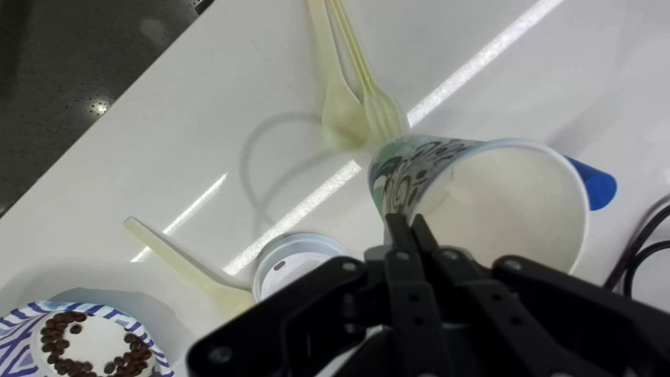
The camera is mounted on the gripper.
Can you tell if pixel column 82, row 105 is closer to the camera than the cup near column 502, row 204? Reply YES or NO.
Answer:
NO
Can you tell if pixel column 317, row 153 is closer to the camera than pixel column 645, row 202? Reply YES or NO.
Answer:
YES
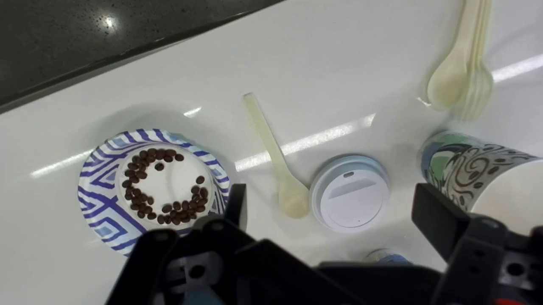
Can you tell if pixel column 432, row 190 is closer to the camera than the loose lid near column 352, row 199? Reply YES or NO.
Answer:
YES
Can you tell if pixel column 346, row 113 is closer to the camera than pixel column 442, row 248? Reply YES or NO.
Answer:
NO
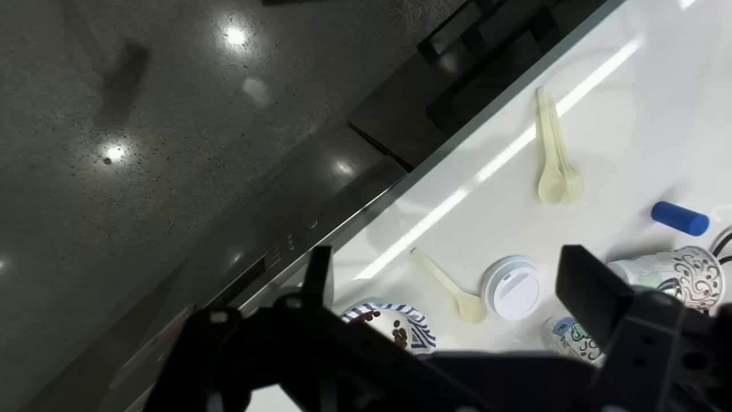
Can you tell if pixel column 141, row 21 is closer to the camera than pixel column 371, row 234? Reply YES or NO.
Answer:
NO
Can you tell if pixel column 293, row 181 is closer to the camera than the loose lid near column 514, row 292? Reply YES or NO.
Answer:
NO
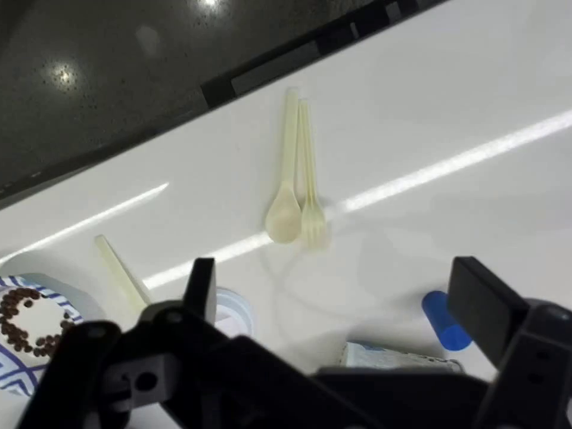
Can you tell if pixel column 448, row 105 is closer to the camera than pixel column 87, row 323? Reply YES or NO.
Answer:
NO
